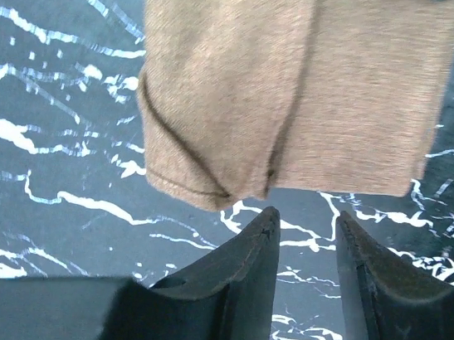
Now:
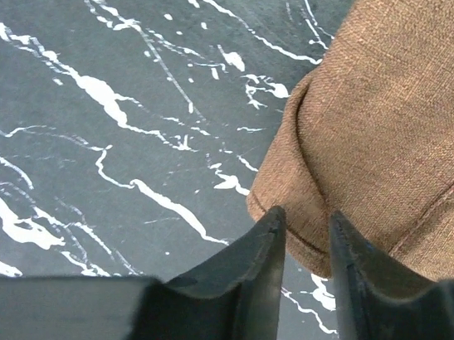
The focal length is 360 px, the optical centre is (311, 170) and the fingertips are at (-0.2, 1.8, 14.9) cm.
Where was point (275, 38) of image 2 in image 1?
[112, 46]
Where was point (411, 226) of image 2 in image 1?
[266, 149]
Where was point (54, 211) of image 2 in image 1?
[7, 246]
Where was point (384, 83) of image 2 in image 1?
[187, 50]
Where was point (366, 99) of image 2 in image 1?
[181, 67]
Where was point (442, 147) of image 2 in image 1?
[256, 83]
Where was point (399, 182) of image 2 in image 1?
[242, 121]
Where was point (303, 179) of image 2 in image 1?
[173, 144]
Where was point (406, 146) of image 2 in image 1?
[231, 92]
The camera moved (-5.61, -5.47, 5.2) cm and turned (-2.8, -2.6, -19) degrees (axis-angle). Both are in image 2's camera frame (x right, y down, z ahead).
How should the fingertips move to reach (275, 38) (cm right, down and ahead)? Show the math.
Same point in image 1: (112, 46)
Lens distortion: small
Corrected for the turn = (112, 46) rotated by (2.8, 2.6, 19) degrees = (182, -27)
Parallax in x = 182 - 275 = -93 px
Pixels from centre = 182 - 311 = -129 px
Depth = (focal length · move right - pixels from centre · move ahead) / parallax = (360 · (-5.61) - (-129) · 5.2) / (-93) = (-2019.6 - (-670.8)) / (-93) = -1348.8 / (-93) = 14.5 cm
Right of the camera = (x - centre x) · depth / focal length = (275 - 311) · 14.5 / 360 = -1.4 cm
Down from the camera = (y - centre y) · depth / focal length = (38 - 170) · 14.5 / 360 = -5.3 cm
From the fingertips = (right, down, depth) - fingertips = (-1.4, -5.3, 14.5) - (-0.2, 1.8, 14.9) = (-1.2, -7.1, -0.4) cm
If I closed now, would that point be between the fingertips? no
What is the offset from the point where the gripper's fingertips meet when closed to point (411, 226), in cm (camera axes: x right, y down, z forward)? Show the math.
Same point in image 1: (266, 149)
Lens distortion: small
Corrected for the turn = (266, 149) rotated by (2.8, 2.6, 19) degrees = (294, 121)
Parallax in x = 294 - 411 = -117 px
Pixels from centre = 294 - 311 = -17 px
Depth = (focal length · move right - pixels from centre · move ahead) / parallax = (360 · (-5.61) - (-17) · 5.2) / (-117) = (-2019.6 - (-88.4)) / (-117) = -1931.2 / (-117) = 16.5 cm
Right of the camera = (x - centre x) · depth / focal length = (411 - 311) · 16.5 / 360 = 4.6 cm
Down from the camera = (y - centre y) · depth / focal length = (226 - 170) · 16.5 / 360 = 2.6 cm
From the fingertips = (right, down, depth) - fingertips = (4.6, 2.6, 16.5) - (-0.2, 1.8, 14.9) = (4.8, 0.8, 1.6) cm
If I closed now, would that point be between the fingertips? maybe
